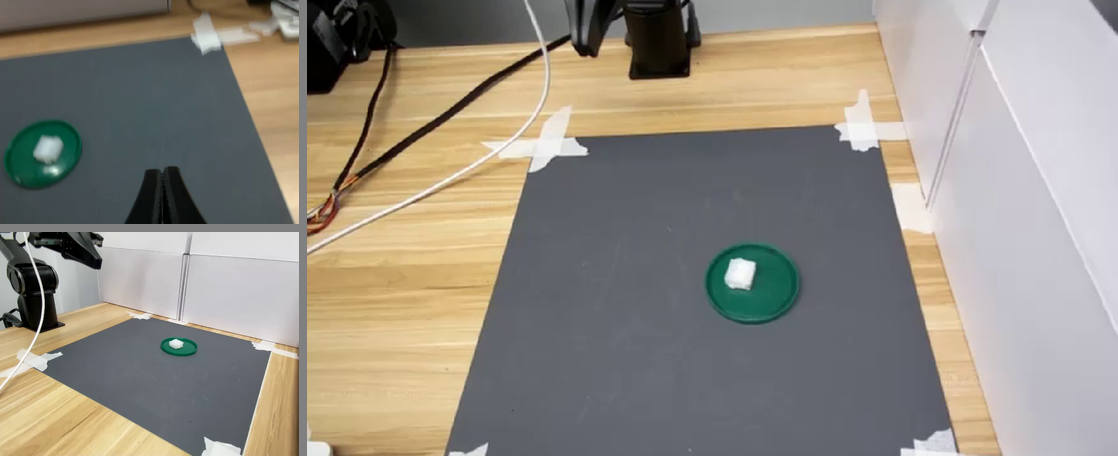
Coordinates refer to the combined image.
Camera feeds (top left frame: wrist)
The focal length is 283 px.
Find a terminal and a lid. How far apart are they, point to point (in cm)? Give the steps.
Terminal: at (47, 149), depth ≈ 31.6 cm
Lid: at (27, 170), depth ≈ 31.9 cm
Gap in the image plane ≈ 3.3 cm
Depth gap = 31.9 - 31.6 = 0.3 cm
Total distance = √(gap in the image plane² + depth gap²) = √(3.3² + 0.3²) = 3.3 cm
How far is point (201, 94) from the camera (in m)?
0.37
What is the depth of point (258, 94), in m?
0.36
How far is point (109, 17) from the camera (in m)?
0.47
